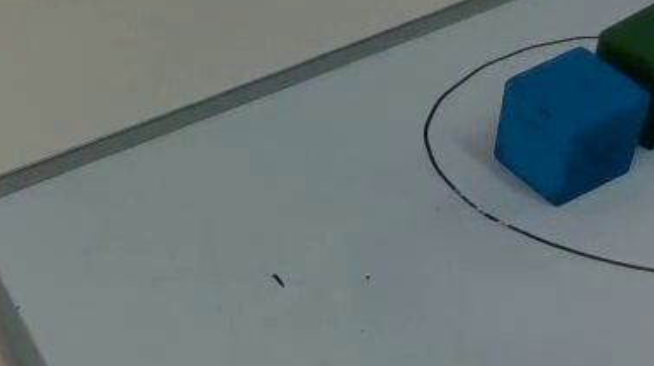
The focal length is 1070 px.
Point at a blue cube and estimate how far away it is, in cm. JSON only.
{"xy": [572, 114], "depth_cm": 51.3}
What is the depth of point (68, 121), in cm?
62.7
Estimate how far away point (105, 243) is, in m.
0.555
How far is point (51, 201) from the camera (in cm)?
57.9
